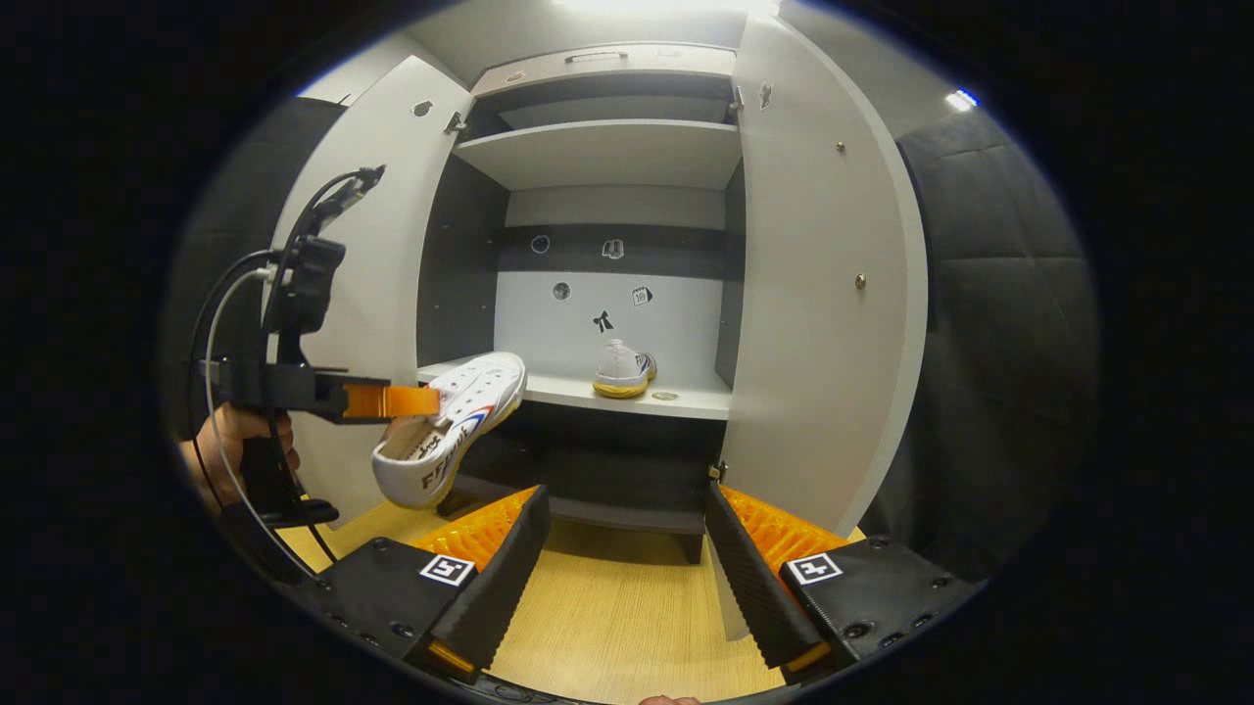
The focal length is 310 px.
(1) Determine whether the white shoe at (624, 368) is narrower than 4.4 centimeters.
Solution: no
